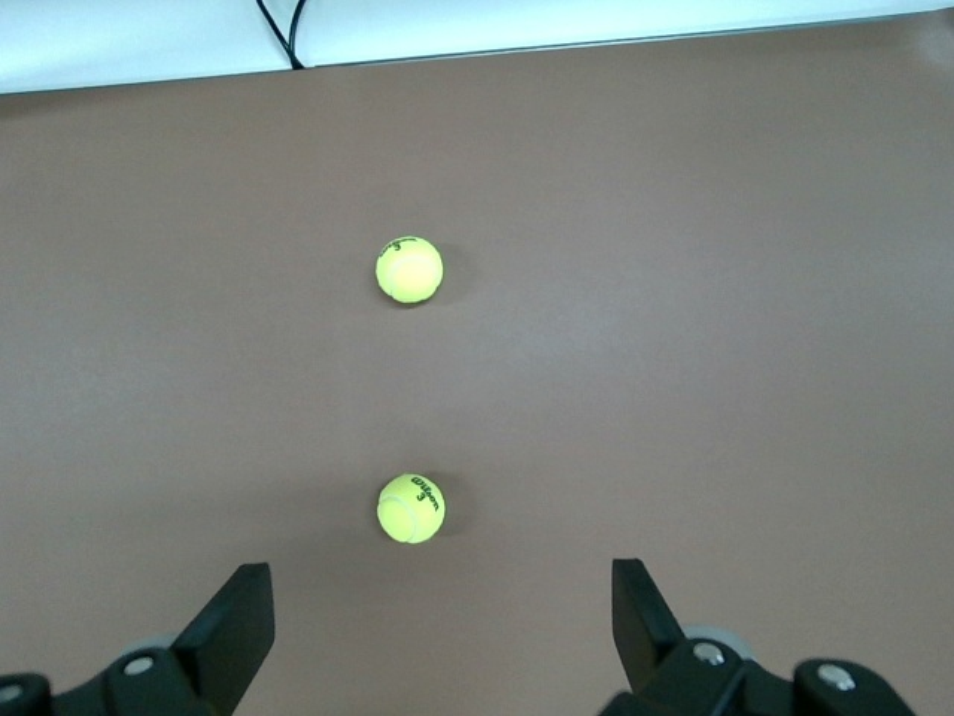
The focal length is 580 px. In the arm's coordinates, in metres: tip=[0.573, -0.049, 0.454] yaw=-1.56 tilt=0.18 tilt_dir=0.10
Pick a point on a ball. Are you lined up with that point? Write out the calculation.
Ball: at (412, 507)
Going straight down, the gripper lands at: (474, 441)
Offset right in the picture ≈ -0.060 m
Offset up in the picture ≈ -0.059 m
Picture right, in the arm's axes = (cos(yaw), sin(yaw)) = (cos(-1.56), sin(-1.56)) = (0.011, -1.000)
Picture up, in the arm's axes = (-sin(yaw), cos(yaw)) = (1.000, 0.011)
Move = offset right × picture right + offset up × picture up = -0.060 × (0.011, -1.000) + (-0.059) × (1.000, 0.011) = (-0.060, 0.059) m
Target = tip + move = (0.573, -0.049) + (-0.060, 0.059) = (0.513, 0.010) m
Distance to move = √((-0.060)² + 0.059²) = 0.084 m
Lined up (within 0.02 m)? 0.084 ≥ 0.02, so no
